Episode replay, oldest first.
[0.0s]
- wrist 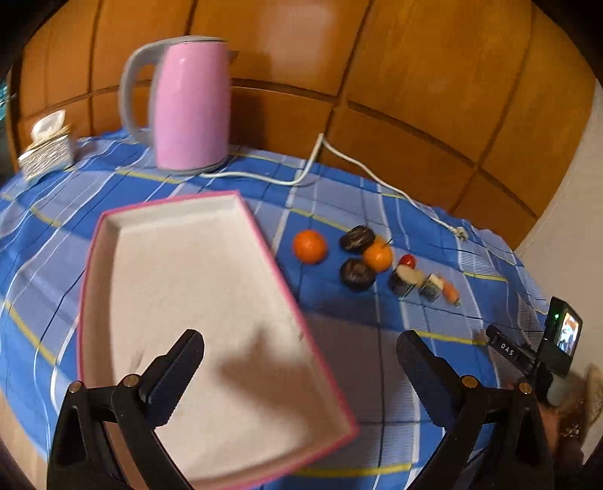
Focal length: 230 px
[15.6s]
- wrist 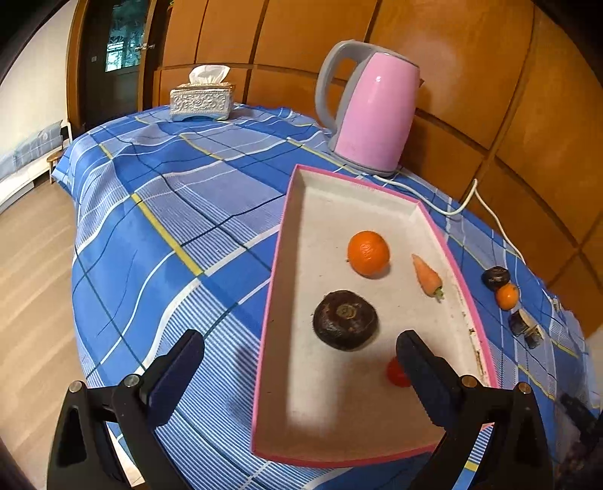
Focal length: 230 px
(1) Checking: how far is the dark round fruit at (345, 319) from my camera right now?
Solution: Approximately 0.144 m.
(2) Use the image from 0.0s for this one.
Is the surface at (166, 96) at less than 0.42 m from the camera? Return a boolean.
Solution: True
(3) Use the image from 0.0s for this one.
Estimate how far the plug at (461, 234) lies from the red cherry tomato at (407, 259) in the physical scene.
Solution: Approximately 0.251 m.
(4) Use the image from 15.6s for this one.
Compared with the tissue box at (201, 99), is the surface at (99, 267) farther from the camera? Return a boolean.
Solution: False
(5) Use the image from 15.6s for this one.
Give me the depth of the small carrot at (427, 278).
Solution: Approximately 0.204 m.
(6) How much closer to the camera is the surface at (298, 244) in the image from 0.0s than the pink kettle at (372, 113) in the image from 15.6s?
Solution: 0.057 m.
